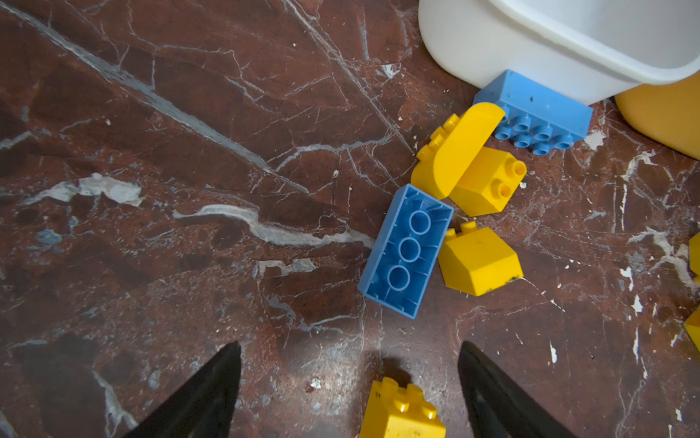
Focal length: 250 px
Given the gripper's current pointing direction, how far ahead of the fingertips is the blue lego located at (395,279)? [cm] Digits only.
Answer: 5.1
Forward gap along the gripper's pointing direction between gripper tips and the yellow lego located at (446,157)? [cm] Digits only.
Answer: 7.6
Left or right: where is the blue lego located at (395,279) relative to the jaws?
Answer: right
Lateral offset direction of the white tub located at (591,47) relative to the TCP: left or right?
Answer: right
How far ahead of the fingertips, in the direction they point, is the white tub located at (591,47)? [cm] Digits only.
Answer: 7.6
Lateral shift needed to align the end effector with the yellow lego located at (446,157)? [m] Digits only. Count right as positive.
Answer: +0.057
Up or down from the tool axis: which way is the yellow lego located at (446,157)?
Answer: up
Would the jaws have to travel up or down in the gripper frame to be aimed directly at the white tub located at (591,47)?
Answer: up
